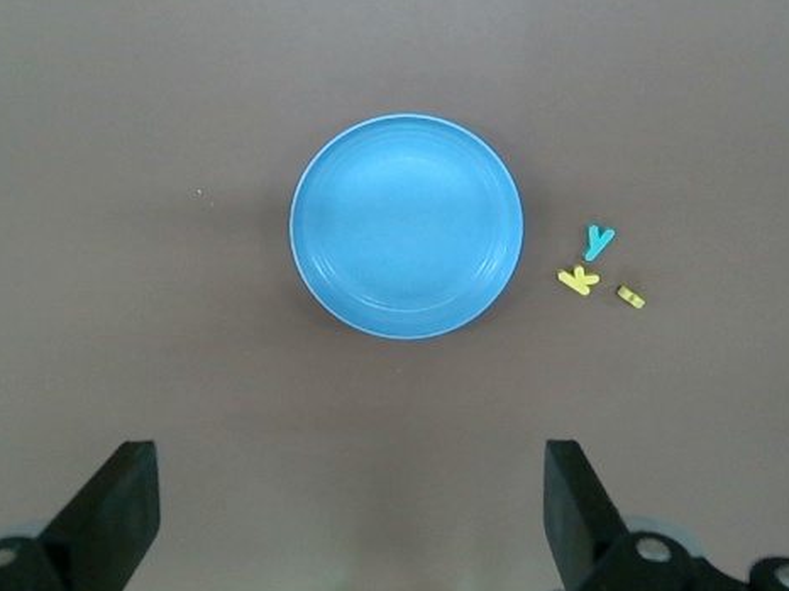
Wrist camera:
Question: From the wrist camera view, is the blue plate at pixel x=407, y=207 on the gripper's left side?
Answer: Nope.

Question: What depth does the camera see the blue plate at pixel x=407, y=207 at?
Answer: Approx. 0.574 meters.

Question: need the TCP aimed at the blue plate at pixel x=407, y=207, camera frame up or down?
Answer: Up.

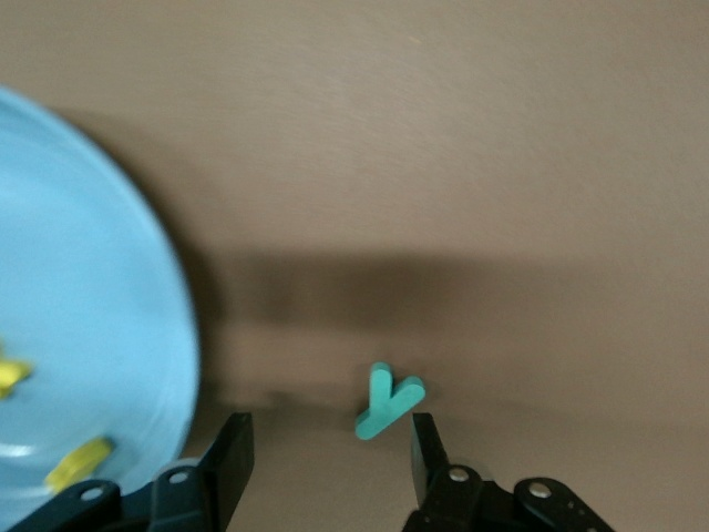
Question: From the wrist camera view, is the blue plate at pixel x=96, y=305 on the gripper's left side?
Answer: Yep.

Question: What depth does the camera see the blue plate at pixel x=96, y=305 at?
Answer: Approx. 0.176 meters.

Question: need the TCP aimed at the blue plate at pixel x=96, y=305, camera frame up or down?
Answer: Up.

